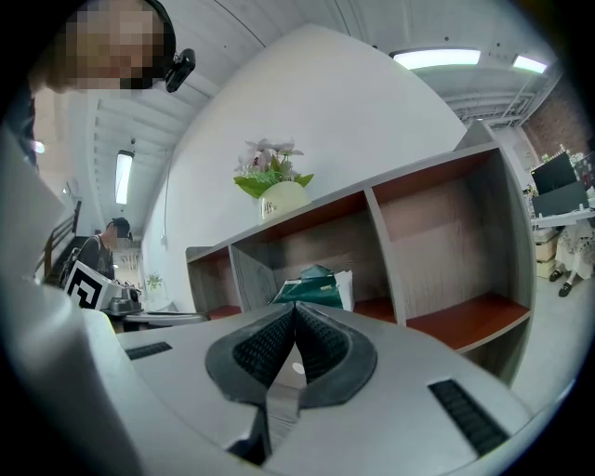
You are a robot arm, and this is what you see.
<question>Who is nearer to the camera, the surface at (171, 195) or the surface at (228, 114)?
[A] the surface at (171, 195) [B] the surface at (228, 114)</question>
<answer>[B] the surface at (228, 114)</answer>
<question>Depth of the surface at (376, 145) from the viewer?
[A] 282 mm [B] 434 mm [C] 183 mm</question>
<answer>[A] 282 mm</answer>
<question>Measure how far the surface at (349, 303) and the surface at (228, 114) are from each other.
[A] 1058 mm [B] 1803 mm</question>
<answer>[A] 1058 mm</answer>
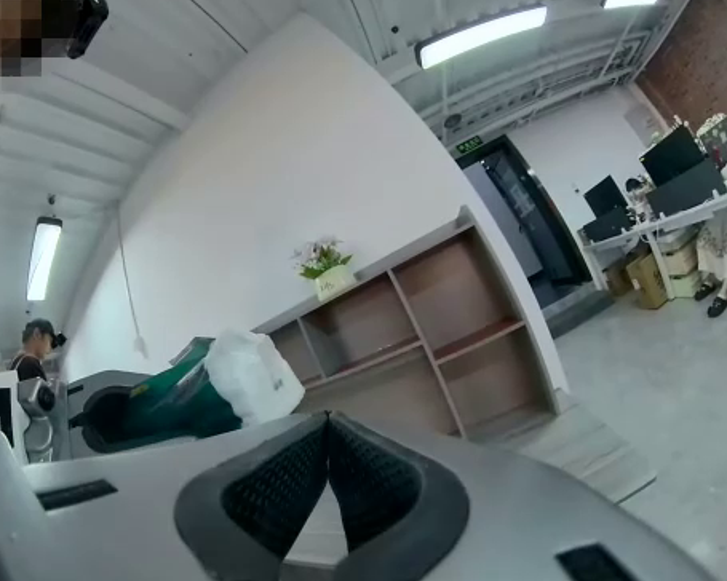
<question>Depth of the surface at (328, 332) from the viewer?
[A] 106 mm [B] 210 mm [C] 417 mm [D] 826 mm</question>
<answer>[D] 826 mm</answer>
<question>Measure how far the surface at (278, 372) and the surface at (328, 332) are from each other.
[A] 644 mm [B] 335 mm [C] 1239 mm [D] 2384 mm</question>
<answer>[A] 644 mm</answer>
